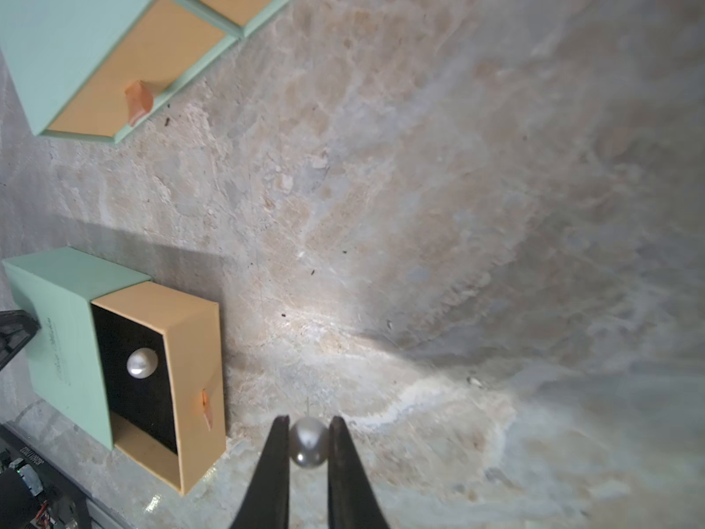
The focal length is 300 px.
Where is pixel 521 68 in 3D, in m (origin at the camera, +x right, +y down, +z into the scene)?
(0.045, -0.050, 0.088)

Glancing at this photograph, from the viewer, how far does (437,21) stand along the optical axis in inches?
3.57

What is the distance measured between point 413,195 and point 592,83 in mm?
49

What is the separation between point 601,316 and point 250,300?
0.13 metres

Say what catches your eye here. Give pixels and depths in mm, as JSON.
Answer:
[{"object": "marble table", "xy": [458, 229], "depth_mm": 102}]

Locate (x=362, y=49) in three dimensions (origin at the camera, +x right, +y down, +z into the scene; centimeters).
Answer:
(0.3, -6.6, 9.8)

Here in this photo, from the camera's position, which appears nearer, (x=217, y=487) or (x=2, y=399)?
(x=217, y=487)

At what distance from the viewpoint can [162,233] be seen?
14.8cm

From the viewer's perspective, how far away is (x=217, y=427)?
0.15m

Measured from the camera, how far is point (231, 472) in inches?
6.83

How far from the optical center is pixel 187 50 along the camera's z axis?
107 mm

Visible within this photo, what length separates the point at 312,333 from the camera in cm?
13.0

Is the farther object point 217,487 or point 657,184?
point 217,487

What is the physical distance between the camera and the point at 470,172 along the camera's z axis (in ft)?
0.32

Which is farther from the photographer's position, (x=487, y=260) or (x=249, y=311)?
(x=249, y=311)

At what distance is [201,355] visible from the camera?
13.1cm

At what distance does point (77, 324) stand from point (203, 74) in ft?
0.43

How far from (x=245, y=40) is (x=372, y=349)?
0.12 meters
